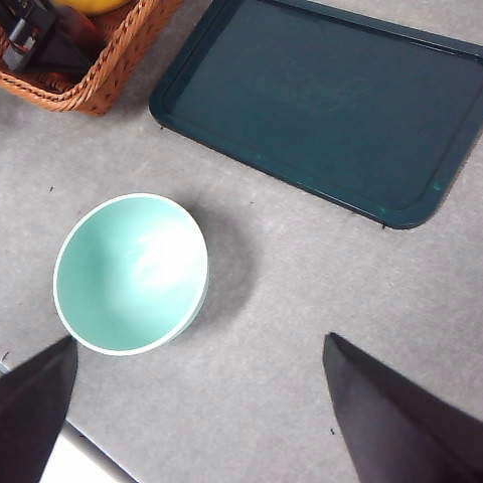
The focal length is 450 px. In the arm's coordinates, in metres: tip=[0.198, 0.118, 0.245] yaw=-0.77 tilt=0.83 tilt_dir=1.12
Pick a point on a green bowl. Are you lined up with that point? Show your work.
Green bowl: pixel (133, 275)
Going straight down, the gripper lands at: (300, 402)
Gap right in the image: about -0.131 m
Gap up in the image: about 0.102 m
Image right, in the arm's axes = (cos(yaw), sin(yaw)) = (cos(-0.77), sin(-0.77)) = (0.718, -0.696)
Image up, in the arm's axes = (-sin(yaw), cos(yaw)) = (0.696, 0.718)
Move = gap right * image right + gap up * image up = -0.131 * (0.718, -0.696) + 0.102 * (0.696, 0.718) = (-0.023, 0.164) m
Goal = tip + move = (0.198, 0.118) + (-0.023, 0.164) = (0.175, 0.282) m
Length of the move = sqrt((-0.023)^2 + 0.164^2) = 0.166 m
Lined up (within 0.02 m)? 0.166 >= 0.02, so no
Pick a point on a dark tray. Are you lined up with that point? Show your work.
Dark tray: pixel (333, 101)
Going straight down, the gripper lands at: (300, 402)
Gap right in the image: about 0.048 m
Gap up in the image: about 0.236 m
Image right, in the arm's axes = (cos(yaw), sin(yaw)) = (cos(-0.77), sin(-0.77)) = (0.718, -0.696)
Image up, in the arm's axes = (-sin(yaw), cos(yaw)) = (0.696, 0.718)
Move = gap right * image right + gap up * image up = 0.048 * (0.718, -0.696) + 0.236 * (0.696, 0.718) = (0.199, 0.136) m
Goal = tip + move = (0.198, 0.118) + (0.199, 0.136) = (0.397, 0.254) m
Length of the move = sqrt(0.199^2 + 0.136^2) = 0.241 m
Lined up (within 0.02 m)? 0.241 >= 0.02, so no
